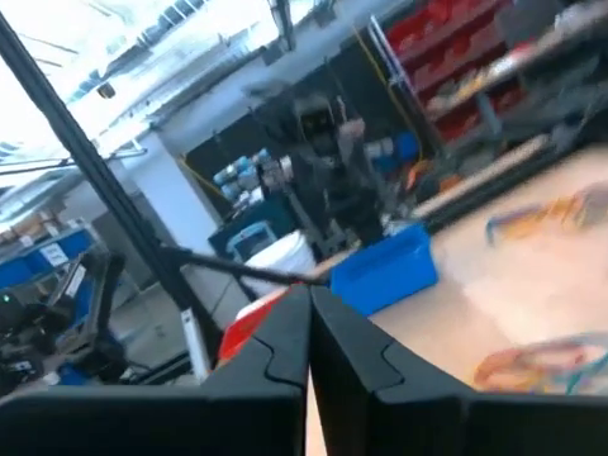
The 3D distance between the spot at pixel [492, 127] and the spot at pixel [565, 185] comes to 3.12 metres.
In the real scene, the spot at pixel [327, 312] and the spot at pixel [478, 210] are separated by 0.69 metres, point to point.
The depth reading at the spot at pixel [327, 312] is 0.09 metres.
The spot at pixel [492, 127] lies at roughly 3.42 metres from the camera.
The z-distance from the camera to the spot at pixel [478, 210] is 0.71 metres.
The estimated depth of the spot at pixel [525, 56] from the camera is 3.15 metres.
